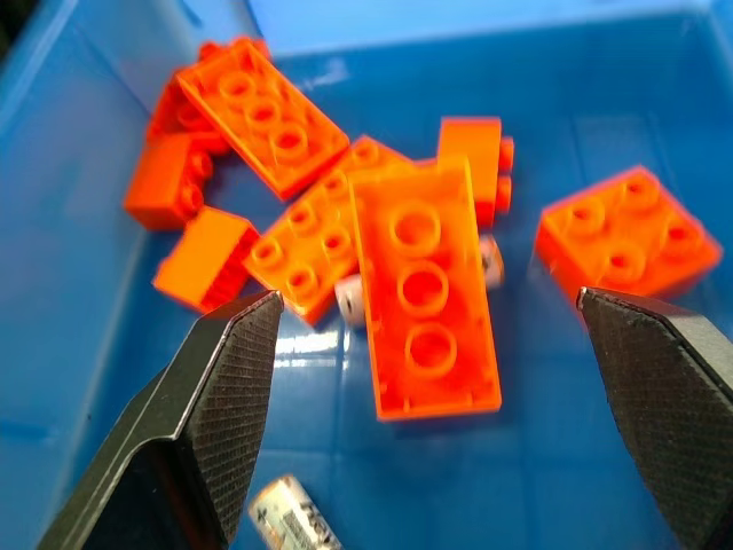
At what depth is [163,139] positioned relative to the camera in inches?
6.52

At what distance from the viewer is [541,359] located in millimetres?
119

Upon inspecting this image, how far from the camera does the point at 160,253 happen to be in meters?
0.16

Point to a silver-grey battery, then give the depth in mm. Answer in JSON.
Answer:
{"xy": [292, 520], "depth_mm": 105}

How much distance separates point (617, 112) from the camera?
6.12 inches

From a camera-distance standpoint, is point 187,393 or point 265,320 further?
point 265,320

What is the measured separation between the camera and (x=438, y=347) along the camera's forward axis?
0.11 m

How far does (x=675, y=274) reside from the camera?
111mm

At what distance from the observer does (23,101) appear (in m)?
0.13

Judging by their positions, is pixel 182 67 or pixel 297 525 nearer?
pixel 297 525

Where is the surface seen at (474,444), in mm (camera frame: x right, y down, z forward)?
(29, 43, 113)

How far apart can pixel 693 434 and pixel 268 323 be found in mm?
73

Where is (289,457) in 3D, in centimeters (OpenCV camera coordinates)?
(-1.9, 5.0, 12.2)

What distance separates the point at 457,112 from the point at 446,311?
0.282 ft

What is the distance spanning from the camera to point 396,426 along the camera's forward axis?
0.388ft

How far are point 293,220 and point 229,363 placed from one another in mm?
75

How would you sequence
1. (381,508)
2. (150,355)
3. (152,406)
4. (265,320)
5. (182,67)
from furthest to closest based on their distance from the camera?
(182,67), (150,355), (381,508), (265,320), (152,406)

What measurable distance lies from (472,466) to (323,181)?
0.09m
